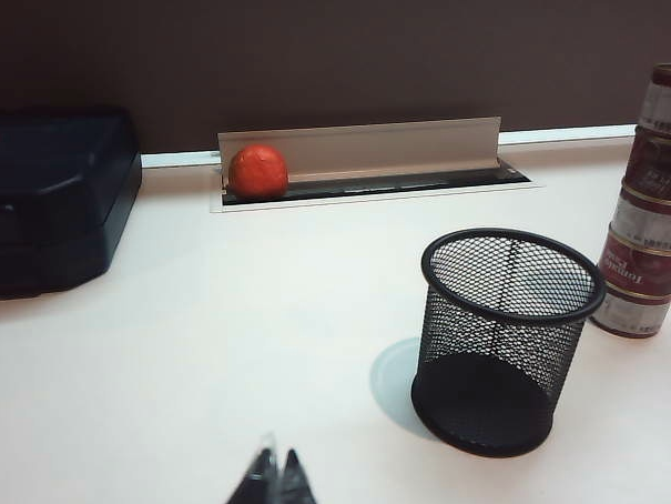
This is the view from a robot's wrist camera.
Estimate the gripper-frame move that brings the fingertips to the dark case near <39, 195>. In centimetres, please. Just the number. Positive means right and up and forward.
(-20.9, -5.8, 29.3)
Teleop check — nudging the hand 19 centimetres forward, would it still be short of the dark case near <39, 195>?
Yes.
